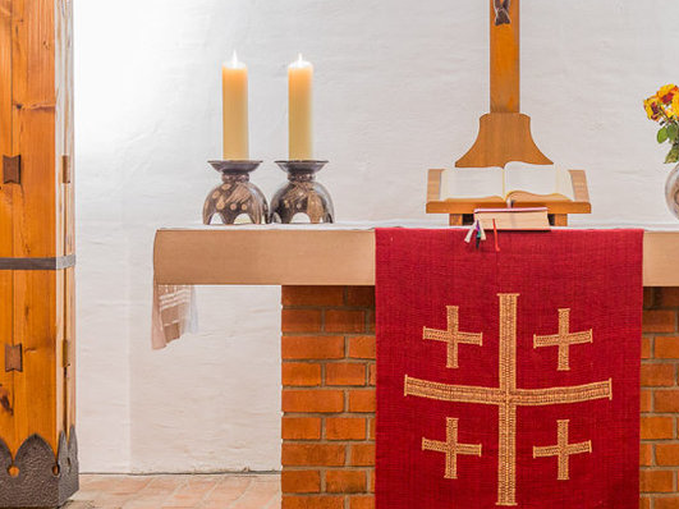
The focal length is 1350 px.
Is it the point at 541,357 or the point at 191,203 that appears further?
the point at 191,203

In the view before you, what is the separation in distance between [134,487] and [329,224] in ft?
5.48

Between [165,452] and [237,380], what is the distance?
395 millimetres

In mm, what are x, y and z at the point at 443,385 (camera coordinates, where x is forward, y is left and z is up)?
(3582, -275, -348)

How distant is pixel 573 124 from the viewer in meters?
5.25

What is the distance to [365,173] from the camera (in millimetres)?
5345

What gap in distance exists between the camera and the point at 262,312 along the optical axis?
5432 mm

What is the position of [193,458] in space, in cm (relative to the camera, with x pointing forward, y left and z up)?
(544, 57, -80)

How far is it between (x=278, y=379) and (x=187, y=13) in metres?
1.49

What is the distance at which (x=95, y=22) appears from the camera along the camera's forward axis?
5.43m

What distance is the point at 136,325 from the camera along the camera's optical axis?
5.46 meters

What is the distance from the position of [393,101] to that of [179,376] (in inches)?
54.4

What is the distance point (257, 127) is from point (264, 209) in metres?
1.36

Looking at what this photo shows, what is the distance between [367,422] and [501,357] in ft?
1.54

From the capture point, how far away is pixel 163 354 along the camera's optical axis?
5.45 metres

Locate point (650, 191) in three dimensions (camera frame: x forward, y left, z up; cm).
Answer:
(521, -122, 25)

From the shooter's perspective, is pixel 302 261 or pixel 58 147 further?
pixel 58 147

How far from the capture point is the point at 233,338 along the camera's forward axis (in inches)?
214

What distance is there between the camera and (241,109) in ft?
13.3

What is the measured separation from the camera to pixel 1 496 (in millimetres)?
4771

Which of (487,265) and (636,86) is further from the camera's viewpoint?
(636,86)
